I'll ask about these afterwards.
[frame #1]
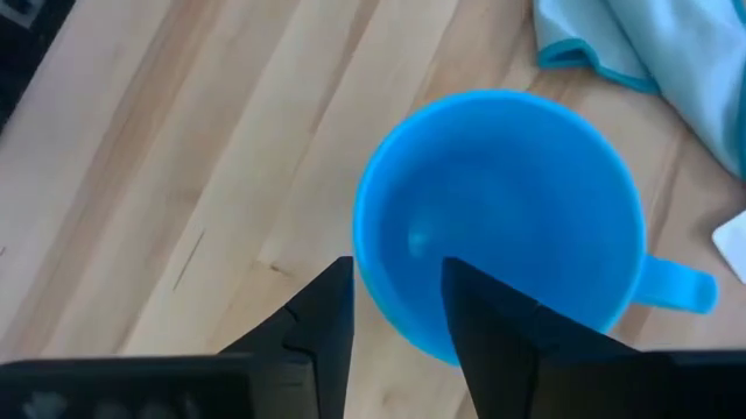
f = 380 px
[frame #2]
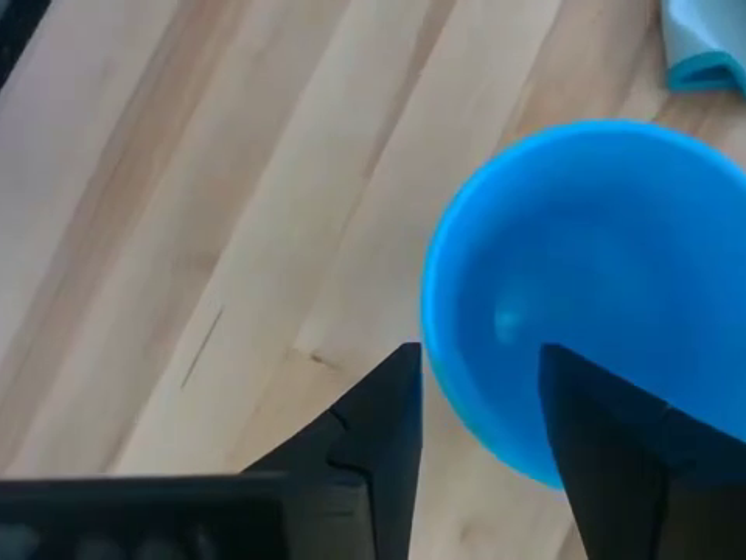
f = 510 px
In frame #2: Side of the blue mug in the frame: right.
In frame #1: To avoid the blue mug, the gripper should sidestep left.
